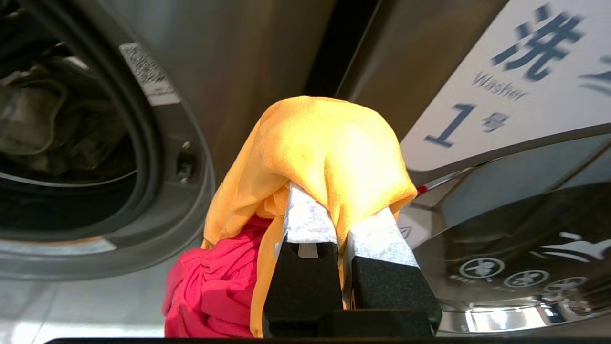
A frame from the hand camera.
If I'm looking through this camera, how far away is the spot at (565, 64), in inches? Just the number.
7.8
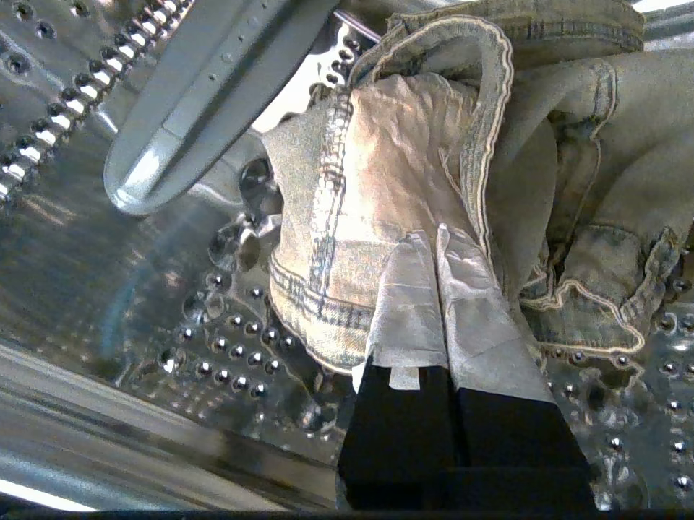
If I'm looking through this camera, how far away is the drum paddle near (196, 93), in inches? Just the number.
10.6
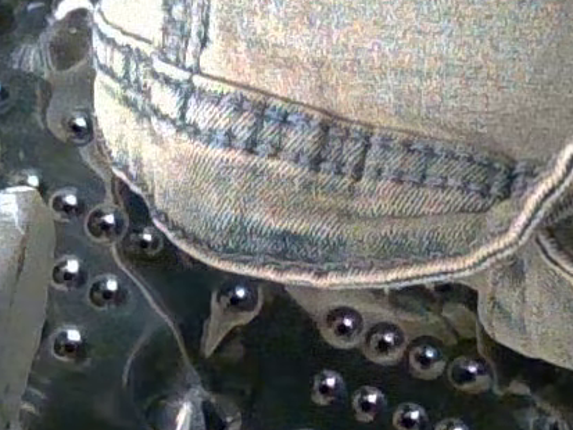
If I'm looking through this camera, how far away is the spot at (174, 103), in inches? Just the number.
5.4
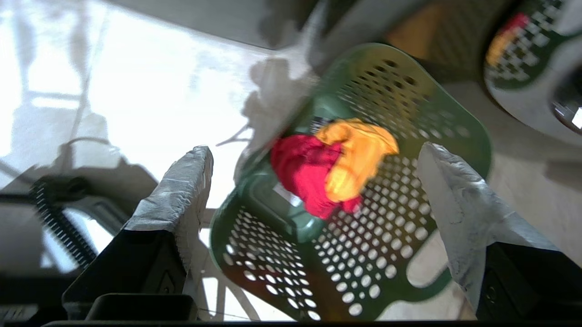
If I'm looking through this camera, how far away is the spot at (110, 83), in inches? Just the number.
23.9
